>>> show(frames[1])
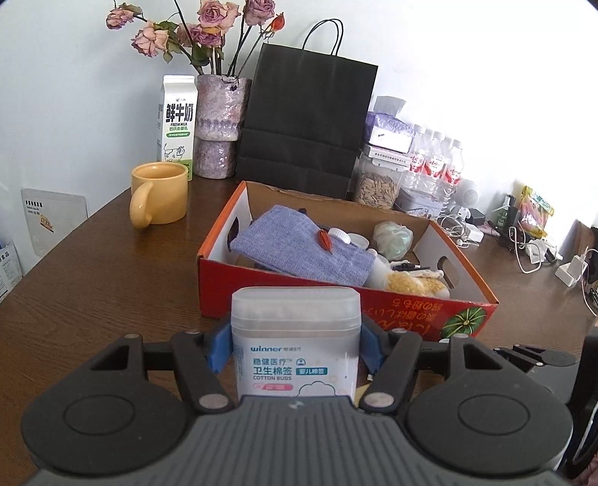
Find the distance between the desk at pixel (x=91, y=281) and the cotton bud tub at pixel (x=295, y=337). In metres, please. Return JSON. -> {"answer_m": 0.291}
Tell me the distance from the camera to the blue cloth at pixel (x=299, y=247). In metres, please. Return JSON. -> {"answer_m": 0.303}
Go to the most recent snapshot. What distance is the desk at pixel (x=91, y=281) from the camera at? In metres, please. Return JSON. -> {"answer_m": 0.268}
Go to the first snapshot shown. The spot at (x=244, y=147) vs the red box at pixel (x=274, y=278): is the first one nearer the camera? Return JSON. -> {"answer": false}
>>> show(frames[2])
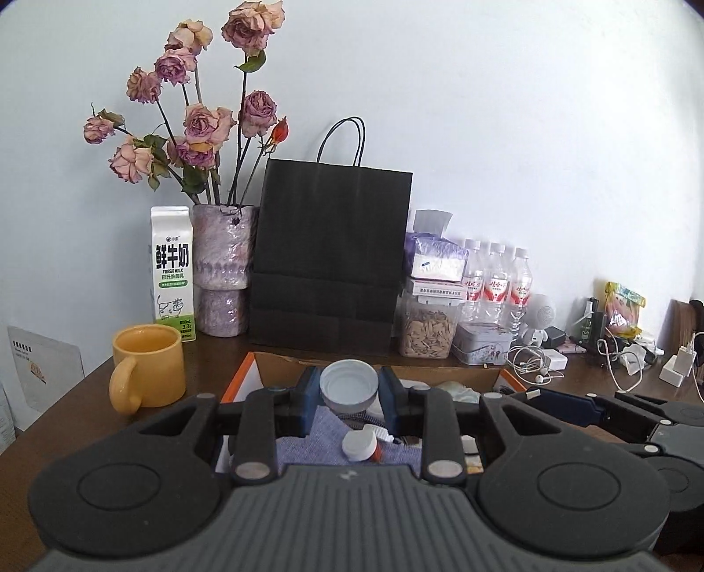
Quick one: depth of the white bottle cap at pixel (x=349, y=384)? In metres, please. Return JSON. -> {"answer_m": 0.139}
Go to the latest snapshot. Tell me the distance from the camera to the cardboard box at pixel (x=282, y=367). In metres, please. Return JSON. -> {"answer_m": 0.386}
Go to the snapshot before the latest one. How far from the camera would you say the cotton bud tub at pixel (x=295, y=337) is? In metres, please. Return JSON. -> {"answer_m": 0.113}
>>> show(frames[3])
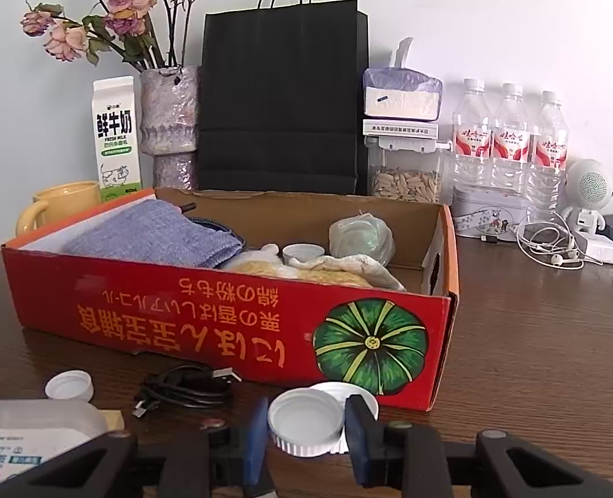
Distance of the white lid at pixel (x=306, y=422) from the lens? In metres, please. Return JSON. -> {"answer_m": 0.139}
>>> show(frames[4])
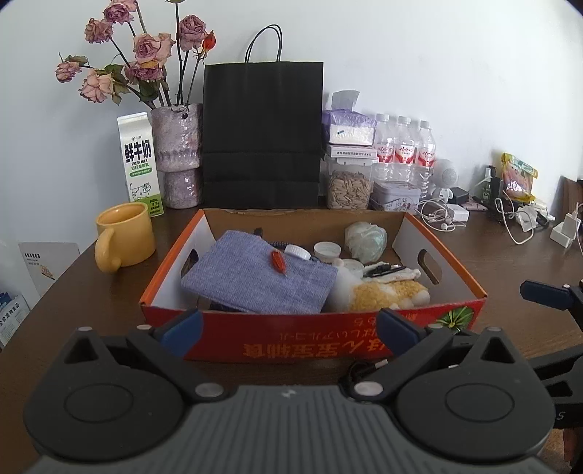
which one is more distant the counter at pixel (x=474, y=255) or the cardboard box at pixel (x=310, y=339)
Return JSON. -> {"answer": "counter"}
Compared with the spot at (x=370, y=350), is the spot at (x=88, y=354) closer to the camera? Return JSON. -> {"answer": true}
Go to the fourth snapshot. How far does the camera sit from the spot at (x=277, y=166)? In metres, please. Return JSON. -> {"answer_m": 0.568}
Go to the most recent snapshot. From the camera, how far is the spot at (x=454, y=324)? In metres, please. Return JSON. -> {"answer_m": 0.228}
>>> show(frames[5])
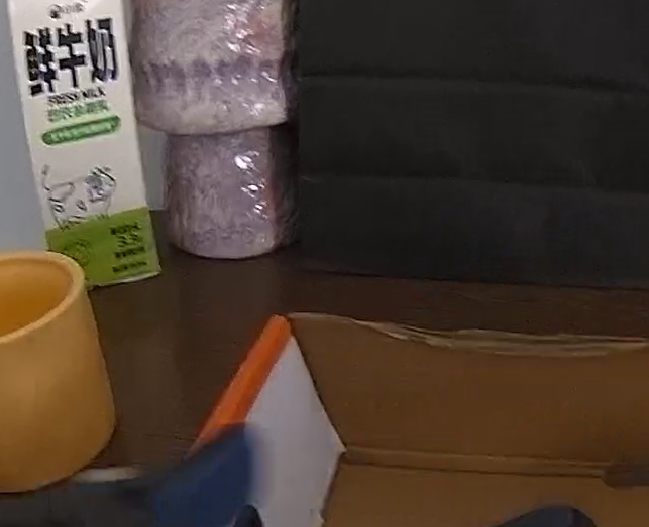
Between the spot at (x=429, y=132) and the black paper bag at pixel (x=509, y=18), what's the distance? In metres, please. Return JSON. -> {"answer_m": 0.086}
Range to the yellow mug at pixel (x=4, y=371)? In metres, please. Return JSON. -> {"answer_m": 0.289}
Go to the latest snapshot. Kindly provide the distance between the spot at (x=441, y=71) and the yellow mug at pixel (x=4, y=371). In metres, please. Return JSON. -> {"answer_m": 0.299}
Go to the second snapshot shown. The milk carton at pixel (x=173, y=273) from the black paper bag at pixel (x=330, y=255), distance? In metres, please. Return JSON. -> {"answer_m": 0.271}
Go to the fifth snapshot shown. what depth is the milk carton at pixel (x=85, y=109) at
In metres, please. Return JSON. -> {"answer_m": 0.450}
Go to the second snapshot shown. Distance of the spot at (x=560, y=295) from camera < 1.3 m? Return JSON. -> {"answer": true}
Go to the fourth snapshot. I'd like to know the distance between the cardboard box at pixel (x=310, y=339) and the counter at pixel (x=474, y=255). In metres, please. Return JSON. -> {"answer_m": 0.405}
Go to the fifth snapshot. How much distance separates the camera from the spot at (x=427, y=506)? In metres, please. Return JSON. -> {"answer_m": 0.293}
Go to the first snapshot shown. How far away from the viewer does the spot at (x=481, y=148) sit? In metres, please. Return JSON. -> {"answer_m": 0.674}
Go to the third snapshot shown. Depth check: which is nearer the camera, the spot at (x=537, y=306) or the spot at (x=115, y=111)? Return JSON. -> {"answer": "spot at (x=537, y=306)"}
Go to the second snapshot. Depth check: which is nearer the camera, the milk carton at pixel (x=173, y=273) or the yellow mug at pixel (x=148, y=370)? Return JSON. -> {"answer": "yellow mug"}
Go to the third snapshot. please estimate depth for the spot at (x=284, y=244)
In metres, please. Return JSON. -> {"answer_m": 0.461}
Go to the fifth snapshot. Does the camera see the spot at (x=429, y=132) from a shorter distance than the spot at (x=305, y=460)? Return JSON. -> {"answer": false}
